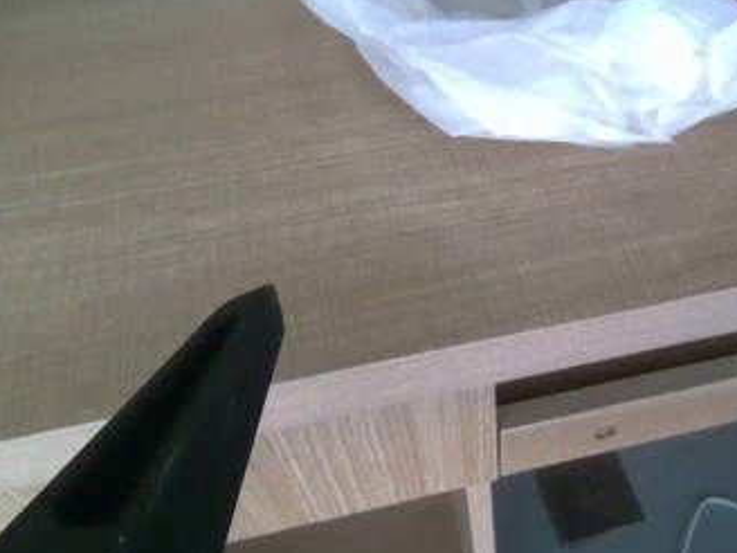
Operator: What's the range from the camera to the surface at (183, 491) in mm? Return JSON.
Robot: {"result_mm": 94}
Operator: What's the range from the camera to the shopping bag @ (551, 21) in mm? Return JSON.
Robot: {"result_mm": 262}
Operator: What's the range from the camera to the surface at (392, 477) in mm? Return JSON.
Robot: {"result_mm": 354}
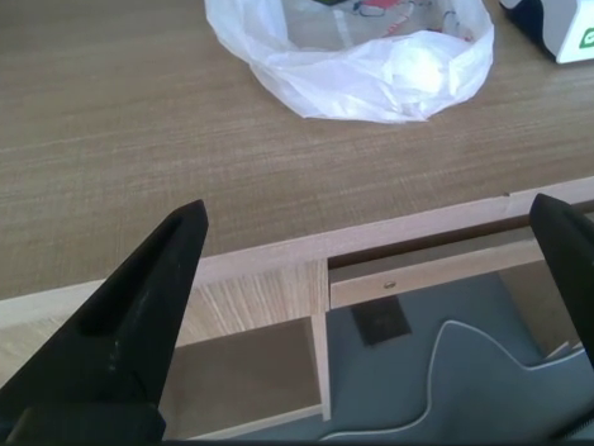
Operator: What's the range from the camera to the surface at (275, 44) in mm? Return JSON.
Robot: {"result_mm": 299}
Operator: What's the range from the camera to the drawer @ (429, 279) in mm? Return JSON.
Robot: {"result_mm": 366}
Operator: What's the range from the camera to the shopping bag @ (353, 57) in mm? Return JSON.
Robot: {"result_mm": 259}
